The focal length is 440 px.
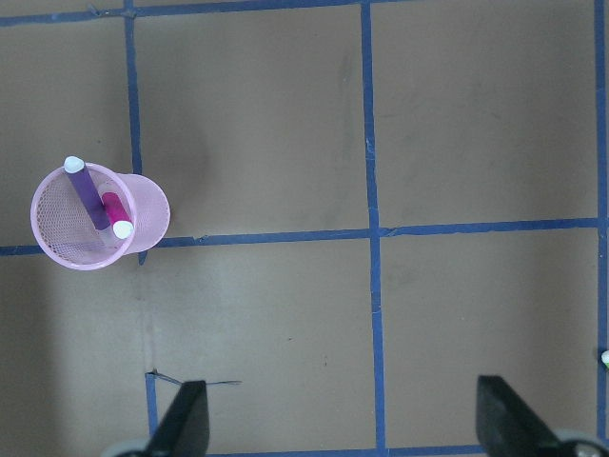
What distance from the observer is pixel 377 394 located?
47.7 cm

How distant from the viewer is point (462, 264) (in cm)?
46.6

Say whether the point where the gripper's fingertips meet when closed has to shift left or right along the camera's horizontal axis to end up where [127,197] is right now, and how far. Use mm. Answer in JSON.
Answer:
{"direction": "left", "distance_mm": 161}

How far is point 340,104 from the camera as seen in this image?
0.458 metres

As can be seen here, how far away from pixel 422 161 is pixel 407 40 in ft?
0.407

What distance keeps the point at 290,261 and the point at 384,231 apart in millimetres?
104

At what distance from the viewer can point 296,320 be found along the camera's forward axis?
473 mm

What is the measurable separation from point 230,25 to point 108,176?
0.673 ft

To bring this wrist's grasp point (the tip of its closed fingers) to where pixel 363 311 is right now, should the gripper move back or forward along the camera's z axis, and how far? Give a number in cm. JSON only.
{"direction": "forward", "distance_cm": 31.1}

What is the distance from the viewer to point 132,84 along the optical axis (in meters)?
0.460

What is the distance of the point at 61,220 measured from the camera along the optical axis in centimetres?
40.5

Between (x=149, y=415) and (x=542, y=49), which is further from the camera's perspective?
(x=149, y=415)

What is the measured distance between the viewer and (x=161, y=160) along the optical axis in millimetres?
464

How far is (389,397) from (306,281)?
0.507ft

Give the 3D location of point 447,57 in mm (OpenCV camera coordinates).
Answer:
(144, -175, 453)

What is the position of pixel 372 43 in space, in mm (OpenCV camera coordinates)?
(68, -190, 453)

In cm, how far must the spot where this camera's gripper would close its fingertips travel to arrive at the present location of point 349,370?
33.1

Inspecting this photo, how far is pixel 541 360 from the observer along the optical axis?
0.471 meters

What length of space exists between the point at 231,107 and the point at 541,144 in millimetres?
323

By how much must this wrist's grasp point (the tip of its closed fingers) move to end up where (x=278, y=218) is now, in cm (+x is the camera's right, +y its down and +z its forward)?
(-4.1, -6.8, 30.6)

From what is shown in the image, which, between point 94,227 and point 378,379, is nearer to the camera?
point 94,227

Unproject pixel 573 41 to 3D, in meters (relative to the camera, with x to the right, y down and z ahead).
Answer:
(0.273, -0.191, 0.449)

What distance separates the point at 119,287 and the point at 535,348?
1.472 ft

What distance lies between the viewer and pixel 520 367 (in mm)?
472
